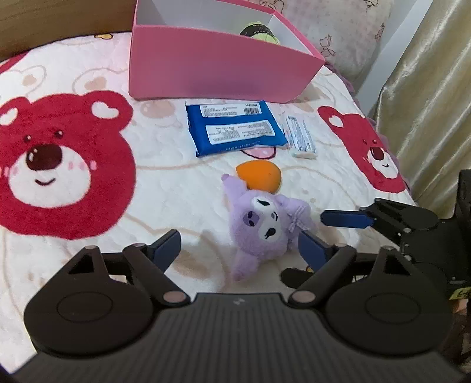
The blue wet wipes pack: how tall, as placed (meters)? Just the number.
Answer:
0.022
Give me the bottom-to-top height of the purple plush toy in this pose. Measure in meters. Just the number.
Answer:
0.034
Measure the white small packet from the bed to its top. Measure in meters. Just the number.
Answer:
0.017
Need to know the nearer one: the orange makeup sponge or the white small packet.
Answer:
orange makeup sponge
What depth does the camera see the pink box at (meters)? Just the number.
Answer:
0.224
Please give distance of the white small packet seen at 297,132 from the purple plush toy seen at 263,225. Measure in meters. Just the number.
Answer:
0.175
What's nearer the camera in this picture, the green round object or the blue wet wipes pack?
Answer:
blue wet wipes pack
